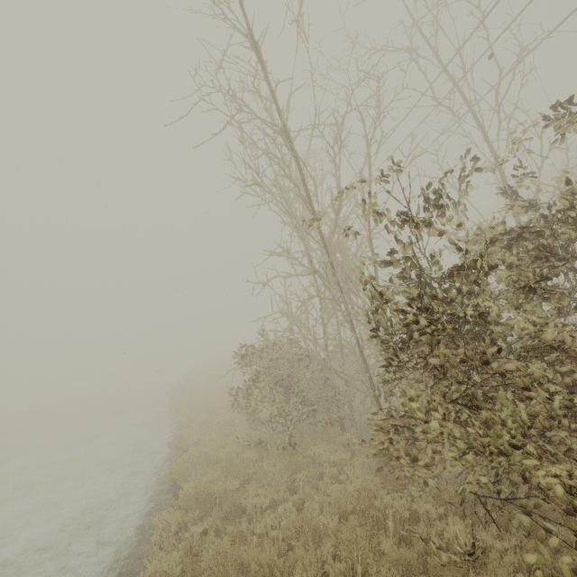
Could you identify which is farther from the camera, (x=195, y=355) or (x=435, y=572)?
(x=195, y=355)

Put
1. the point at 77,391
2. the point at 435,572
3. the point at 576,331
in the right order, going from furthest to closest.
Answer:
the point at 77,391 → the point at 435,572 → the point at 576,331

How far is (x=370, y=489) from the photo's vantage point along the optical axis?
19.2 feet

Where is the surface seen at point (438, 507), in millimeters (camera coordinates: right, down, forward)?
(2746, 3999, 5277)

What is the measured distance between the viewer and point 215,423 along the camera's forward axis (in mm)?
11680

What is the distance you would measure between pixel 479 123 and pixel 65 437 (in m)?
23.8

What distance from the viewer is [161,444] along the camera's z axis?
12.0m

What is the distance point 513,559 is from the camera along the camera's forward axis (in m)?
3.85

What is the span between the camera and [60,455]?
1350 cm

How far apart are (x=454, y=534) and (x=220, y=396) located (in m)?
15.1

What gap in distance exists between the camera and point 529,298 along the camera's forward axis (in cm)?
343

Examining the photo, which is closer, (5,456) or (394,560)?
(394,560)

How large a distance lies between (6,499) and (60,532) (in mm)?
4962

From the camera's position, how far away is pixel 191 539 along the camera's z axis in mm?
5430

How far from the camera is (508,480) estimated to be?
385 cm

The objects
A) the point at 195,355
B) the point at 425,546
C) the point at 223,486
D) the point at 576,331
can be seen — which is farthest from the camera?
the point at 195,355

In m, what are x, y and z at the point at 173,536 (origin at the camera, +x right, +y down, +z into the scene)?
(-2.23, 4.81, 5.59)

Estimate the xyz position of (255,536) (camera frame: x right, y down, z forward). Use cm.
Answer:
(-61, 458, 532)

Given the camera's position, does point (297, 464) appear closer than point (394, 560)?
No

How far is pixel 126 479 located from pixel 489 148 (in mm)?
15026

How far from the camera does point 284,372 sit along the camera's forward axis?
337 inches

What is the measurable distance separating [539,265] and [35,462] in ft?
63.2
